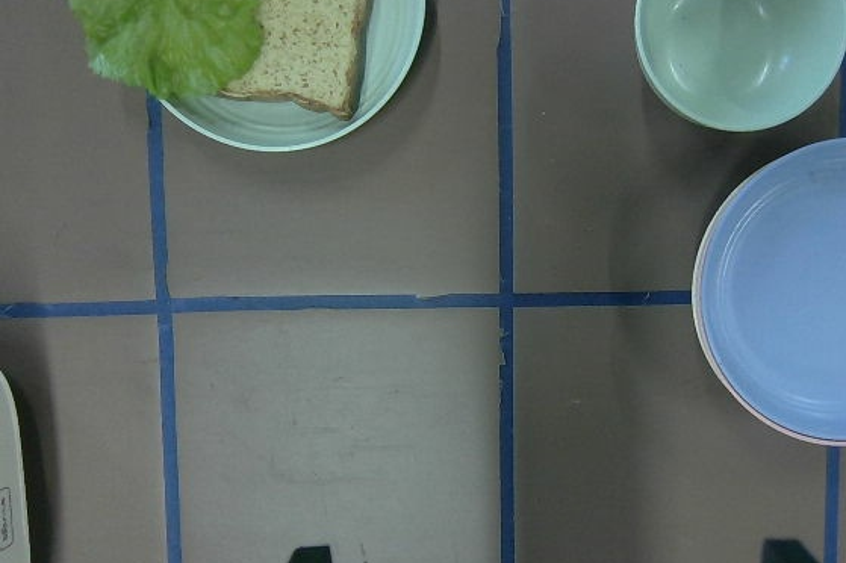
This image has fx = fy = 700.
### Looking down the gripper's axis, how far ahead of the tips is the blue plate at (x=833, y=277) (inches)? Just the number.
14

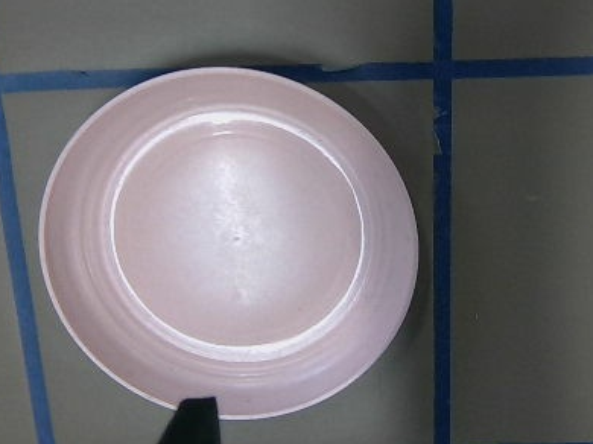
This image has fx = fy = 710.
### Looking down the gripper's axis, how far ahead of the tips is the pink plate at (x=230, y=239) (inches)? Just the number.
10

